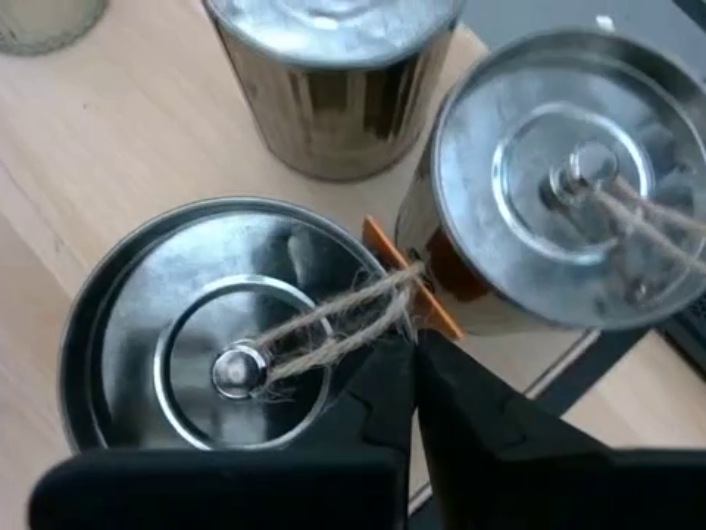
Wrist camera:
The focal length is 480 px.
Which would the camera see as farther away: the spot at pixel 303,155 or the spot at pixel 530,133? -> spot at pixel 303,155
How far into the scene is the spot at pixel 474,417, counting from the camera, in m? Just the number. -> 0.065
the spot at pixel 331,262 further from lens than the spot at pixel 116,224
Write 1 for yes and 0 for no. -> 0
